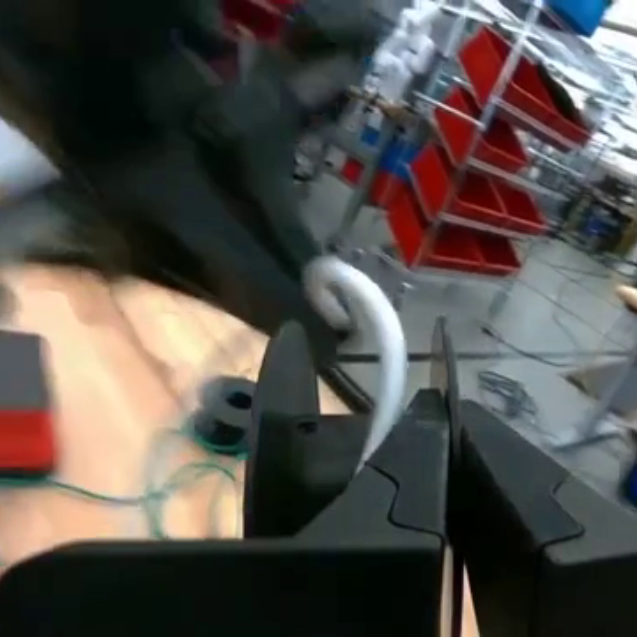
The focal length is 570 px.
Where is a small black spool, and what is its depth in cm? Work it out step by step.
Position in the image: (222, 418)
Endpoints: (216, 451), (227, 377)
Span in the image = √((227 − 216)² + (451 − 377)²) = 75 px
Actual span ≈ 6.4 cm
Distance = focal length × actual span / span in the image = 570 × 6.4 / 75 = 48.6 cm
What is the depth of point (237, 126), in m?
0.167
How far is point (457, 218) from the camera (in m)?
3.263
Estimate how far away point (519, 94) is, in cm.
301.0
